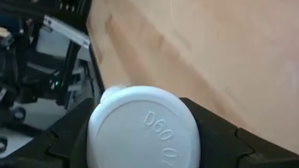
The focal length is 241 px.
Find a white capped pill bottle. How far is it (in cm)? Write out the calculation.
Position in the image: (143, 144)
Edges: (87, 145), (199, 145)
Apparent size = 199 − 87 = 112 px
Physical size ≈ 3.8 cm
Depth = focal length × physical size ÷ apparent size = 241 × 3.8 ÷ 112 = 8.2 cm
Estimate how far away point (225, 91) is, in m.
0.156
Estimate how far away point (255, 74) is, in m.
0.137
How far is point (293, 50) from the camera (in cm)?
11.9
